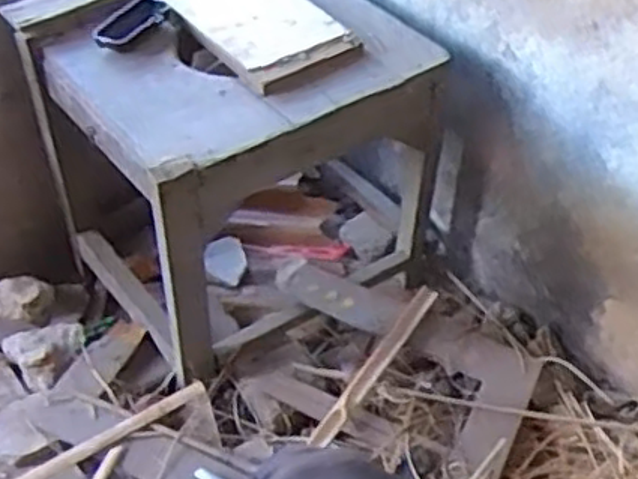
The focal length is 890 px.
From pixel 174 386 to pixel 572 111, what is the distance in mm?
640

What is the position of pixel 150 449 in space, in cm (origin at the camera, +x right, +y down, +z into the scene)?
(-21.7, 27.1, 115.8)

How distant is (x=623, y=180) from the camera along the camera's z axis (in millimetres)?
1050

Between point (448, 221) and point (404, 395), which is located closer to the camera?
point (404, 395)

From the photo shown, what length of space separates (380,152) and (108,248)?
1.511 feet

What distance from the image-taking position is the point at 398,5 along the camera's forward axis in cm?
119.7

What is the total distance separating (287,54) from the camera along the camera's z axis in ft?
3.63

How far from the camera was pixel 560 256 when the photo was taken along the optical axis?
121.8cm

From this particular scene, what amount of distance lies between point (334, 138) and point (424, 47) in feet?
0.66

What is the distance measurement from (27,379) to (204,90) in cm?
49.2

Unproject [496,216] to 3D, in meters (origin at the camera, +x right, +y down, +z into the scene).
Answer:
(0.257, -0.033, 1.280)

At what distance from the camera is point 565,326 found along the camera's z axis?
4.176ft

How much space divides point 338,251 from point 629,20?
0.67 meters

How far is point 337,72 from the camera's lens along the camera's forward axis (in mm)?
1085

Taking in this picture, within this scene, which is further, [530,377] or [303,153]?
[530,377]

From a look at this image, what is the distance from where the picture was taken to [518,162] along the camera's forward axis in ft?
3.88

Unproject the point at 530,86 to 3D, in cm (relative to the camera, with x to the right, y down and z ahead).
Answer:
(26.3, -19.0, 109.0)

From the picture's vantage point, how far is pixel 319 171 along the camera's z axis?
58.53 inches

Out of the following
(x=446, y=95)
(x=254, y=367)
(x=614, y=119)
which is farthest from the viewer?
(x=254, y=367)

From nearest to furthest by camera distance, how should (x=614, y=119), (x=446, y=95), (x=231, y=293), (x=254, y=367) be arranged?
(x=614, y=119) → (x=446, y=95) → (x=254, y=367) → (x=231, y=293)

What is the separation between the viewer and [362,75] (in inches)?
42.37

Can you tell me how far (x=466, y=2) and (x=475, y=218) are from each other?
1.121 ft
